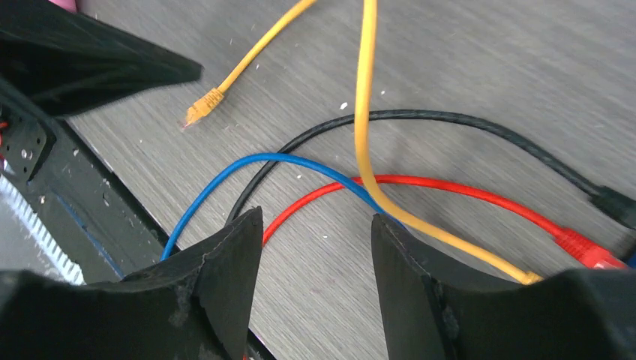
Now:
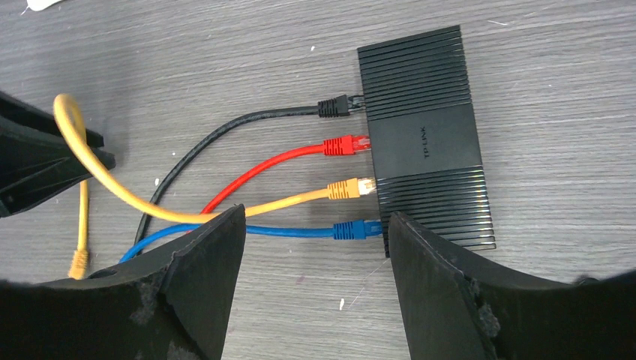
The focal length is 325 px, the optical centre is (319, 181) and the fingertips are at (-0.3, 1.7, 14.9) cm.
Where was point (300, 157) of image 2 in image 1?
[522, 217]
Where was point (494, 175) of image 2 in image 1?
out of view
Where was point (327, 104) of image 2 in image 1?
[615, 199]
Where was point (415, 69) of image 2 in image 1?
out of view
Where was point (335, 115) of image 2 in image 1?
[612, 216]
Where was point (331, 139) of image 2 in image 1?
[577, 233]
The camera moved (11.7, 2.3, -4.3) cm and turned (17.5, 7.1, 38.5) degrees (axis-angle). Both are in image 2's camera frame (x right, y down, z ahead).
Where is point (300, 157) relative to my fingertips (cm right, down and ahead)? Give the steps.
Match in image 1: (522, 217)
Lens distortion: small
Corrected for the turn = (522, 217) rotated by (-17.5, -7.1, -38.5) degrees = (486, 190)
Parallax in x = 486 - 300 = 186 px
Pixels from centre = 486 - 319 = 167 px
Depth = (focal length * move right - pixels from centre * move ahead) / parallax = (325 * 11.7 - 167 * (-4.3)) / 186 = (3802.5 - (-718.1)) / 186 = 4520.6 / 186 = 24.3 cm
Right of the camera = (x - centre x) * depth / focal length = (300 - 319) * 24.3 / 325 = -1.4 cm
Down from the camera = (y - centre y) * depth / focal length = (157 - 181) * 24.3 / 325 = -1.8 cm
From the fingertips = (right, down, depth) - fingertips = (-1.4, -1.8, 24.3) - (-0.3, 1.7, 14.9) = (-1.1, -3.5, 9.4) cm
Is that point where the fingertips would close? no
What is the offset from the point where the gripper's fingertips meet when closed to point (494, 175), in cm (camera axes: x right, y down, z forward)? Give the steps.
Match in image 1: out of view, so can't triangulate
Depth by eye ~ 21.6 cm
Right of the camera = (x - centre x) * depth / focal length = (494 - 319) * 21.6 / 325 = 11.6 cm
Down from the camera = (y - centre y) * depth / focal length = (175 - 181) * 21.6 / 325 = -0.4 cm
From the fingertips = (right, down, depth) - fingertips = (11.6, -0.4, 21.6) - (-0.3, 1.7, 14.9) = (11.9, -2.1, 6.7) cm
Is that point where the fingertips would close? no
